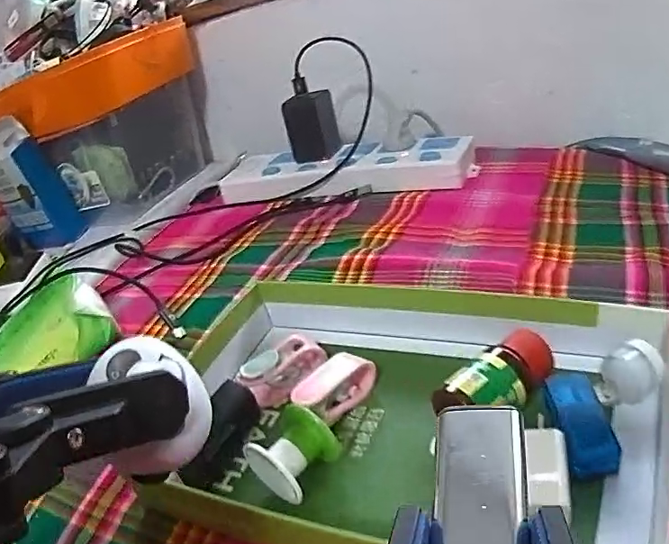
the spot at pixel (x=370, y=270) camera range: 381 millimetres
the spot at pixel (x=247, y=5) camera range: 632 millimetres
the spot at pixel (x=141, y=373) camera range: 150 millimetres
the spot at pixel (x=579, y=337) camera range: 254 millimetres
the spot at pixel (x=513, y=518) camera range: 106 millimetres
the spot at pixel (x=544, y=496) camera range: 180 millimetres
